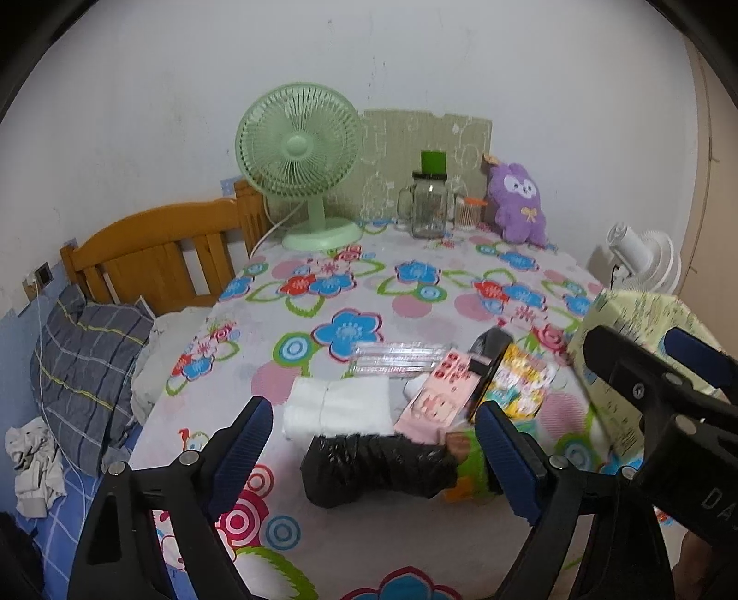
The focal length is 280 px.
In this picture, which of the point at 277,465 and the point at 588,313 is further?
the point at 588,313

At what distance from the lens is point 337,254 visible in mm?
517

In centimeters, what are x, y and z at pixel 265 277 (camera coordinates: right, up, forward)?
(-18.1, 7.6, 45.7)

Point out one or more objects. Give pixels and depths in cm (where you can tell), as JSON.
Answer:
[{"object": "folded white cloth", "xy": [339, 406], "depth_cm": 21.7}, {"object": "pink printed tissue pack", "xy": [436, 397], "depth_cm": 22.0}, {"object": "yellow cartoon-printed tissue pack", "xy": [519, 378], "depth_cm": 20.7}, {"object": "clear plastic sleeve", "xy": [392, 362]}]

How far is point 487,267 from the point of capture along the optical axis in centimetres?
46.4

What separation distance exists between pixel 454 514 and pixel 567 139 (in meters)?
0.875

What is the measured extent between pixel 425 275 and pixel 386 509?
348mm

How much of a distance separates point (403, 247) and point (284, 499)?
47.1 centimetres

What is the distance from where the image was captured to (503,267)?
0.466m

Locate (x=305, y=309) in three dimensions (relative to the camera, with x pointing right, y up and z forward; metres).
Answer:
(-0.090, 0.017, 0.374)

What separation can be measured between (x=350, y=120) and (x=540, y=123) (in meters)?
0.529

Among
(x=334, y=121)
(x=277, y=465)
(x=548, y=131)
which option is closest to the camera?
(x=277, y=465)

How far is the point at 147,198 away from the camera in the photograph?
1.869ft

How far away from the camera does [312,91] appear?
32.9 centimetres

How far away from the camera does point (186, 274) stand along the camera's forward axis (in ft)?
2.350

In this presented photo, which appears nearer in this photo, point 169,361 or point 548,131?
point 169,361

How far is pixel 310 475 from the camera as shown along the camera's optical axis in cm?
16.4

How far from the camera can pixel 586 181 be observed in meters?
0.584
